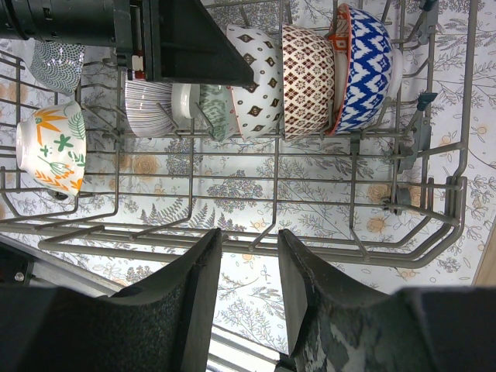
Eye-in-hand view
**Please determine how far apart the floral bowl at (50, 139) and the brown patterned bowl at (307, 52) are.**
28.6 cm

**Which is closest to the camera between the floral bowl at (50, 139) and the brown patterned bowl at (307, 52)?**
the brown patterned bowl

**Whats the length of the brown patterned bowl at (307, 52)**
9.2 cm

